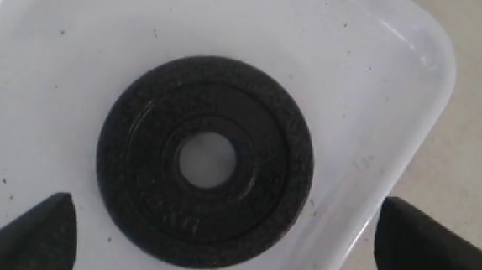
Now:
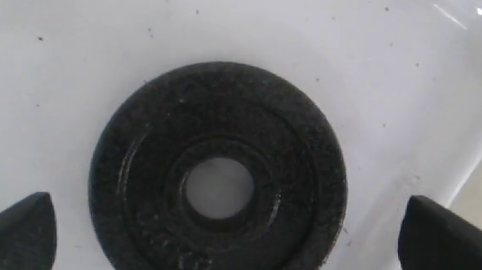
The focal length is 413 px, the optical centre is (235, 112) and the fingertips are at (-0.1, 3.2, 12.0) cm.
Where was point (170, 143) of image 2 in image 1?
[167, 119]
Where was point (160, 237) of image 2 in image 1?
[156, 198]
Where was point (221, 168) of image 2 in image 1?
[208, 145]
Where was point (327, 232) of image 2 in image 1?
[296, 197]
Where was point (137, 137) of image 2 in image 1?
[141, 112]
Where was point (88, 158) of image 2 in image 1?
[98, 127]
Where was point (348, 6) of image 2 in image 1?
[314, 18]
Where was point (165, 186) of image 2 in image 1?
[162, 154]
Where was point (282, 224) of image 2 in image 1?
[259, 190]
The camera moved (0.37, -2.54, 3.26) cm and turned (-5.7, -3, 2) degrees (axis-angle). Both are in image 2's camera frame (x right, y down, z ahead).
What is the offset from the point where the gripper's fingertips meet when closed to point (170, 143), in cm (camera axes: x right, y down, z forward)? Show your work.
Match in image 1: (167, 119)
Lens distortion: small
Without the rotation = (167, 119) rotated by (5.7, 3, -2) degrees = (188, 80)
Shift in y = 80 - 143 = -63 px
Pixels from centre = 80 - 112 = -32 px
Depth = (focal length · move down - pixels from centre · move ahead) / shift = (413 · (-2.54) - (-32) · 3.26) / (-63) = (-1049.02 - (-104.32)) / (-63) = -944.7 / (-63) = 15.0 cm
Right of the camera = (x - centre x) · depth / focal length = (170 - 235) · 15.0 / 413 = -2.4 cm
Down from the camera = (y - centre y) · depth / focal length = (143 - 112) · 15.0 / 413 = 1.1 cm
Offset = (right, down, depth) - fingertips = (-2.4, 1.1, 15.0) - (-0.1, 3.2, 12.0) = (-2.3, -2.1, 3.0) cm
Between the fingers? no
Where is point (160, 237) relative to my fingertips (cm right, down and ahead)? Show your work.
Match in image 1: (156, 198)
Lens distortion: small
Without the rotation = (156, 198) rotated by (5.7, 3, -2) degrees = (182, 158)
Shift in y = 158 - 237 = -79 px
Pixels from centre = 158 - 112 = 46 px
Depth = (focal length · move down - pixels from centre · move ahead) / shift = (413 · (-2.54) - 46 · 3.26) / (-79) = (-1049.02 - 149.96) / (-79) = -1198.98 / (-79) = 15.2 cm
Right of the camera = (x - centre x) · depth / focal length = (160 - 235) · 15.2 / 413 = -2.8 cm
Down from the camera = (y - centre y) · depth / focal length = (237 - 112) · 15.2 / 413 = 4.6 cm
Offset = (right, down, depth) - fingertips = (-2.8, 4.6, 15.2) - (-0.1, 3.2, 12.0) = (-2.7, 1.4, 3.2) cm
Between the fingers? no
